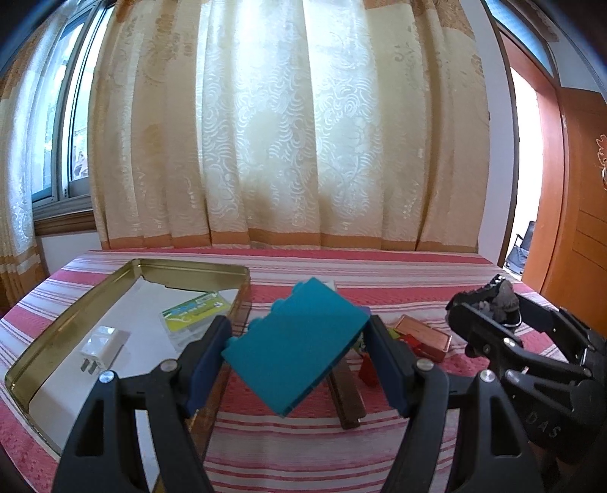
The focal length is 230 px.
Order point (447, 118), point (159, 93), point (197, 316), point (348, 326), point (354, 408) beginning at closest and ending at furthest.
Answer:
point (348, 326) → point (354, 408) → point (197, 316) → point (159, 93) → point (447, 118)

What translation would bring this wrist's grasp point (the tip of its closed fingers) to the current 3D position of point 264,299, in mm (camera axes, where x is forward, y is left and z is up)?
(195, 45, -21)

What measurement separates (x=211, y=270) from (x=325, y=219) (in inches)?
11.71

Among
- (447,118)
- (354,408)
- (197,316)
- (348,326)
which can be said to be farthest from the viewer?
(447,118)

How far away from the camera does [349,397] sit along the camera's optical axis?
6.01 inches

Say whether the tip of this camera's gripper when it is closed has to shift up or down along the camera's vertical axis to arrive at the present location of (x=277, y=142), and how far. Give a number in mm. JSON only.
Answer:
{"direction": "up", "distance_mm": 269}

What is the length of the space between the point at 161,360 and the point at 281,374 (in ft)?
0.563

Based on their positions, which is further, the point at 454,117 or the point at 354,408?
the point at 454,117

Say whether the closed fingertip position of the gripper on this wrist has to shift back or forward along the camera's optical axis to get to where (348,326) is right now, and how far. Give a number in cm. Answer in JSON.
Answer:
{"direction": "back", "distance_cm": 2.7}

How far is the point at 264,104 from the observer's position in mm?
400

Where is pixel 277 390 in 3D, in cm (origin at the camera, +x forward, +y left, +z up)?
(8.3, 0.8, -5.3)

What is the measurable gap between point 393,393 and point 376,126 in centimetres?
48.7

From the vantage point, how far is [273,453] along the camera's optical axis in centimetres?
12.3

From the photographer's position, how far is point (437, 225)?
521 mm

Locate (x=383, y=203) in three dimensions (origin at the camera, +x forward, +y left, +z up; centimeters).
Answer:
(50.5, -20.2, 13.2)

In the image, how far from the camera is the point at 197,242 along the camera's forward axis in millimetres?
493

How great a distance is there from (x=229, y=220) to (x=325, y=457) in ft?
1.483

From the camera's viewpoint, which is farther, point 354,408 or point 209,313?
point 209,313

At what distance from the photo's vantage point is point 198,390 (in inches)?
2.76

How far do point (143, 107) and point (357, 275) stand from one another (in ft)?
1.881

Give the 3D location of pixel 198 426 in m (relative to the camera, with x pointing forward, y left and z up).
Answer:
(0.111, 0.064, -0.108)

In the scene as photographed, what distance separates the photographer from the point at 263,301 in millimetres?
318

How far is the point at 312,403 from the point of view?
0.170 m

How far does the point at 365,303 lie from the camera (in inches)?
12.73

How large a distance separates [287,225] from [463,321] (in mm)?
422

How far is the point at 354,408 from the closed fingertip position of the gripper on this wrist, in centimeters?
8.9

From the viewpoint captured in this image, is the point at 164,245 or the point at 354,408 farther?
the point at 164,245
